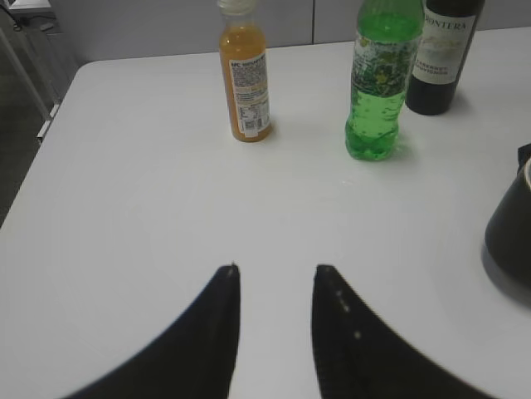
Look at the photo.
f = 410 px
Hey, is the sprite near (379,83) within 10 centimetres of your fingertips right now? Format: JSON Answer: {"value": false}
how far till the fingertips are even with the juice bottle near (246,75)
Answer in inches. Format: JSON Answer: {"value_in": 14.2}
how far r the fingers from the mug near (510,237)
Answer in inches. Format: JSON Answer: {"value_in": 11.3}
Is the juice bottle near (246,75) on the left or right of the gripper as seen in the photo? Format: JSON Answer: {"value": "left"}
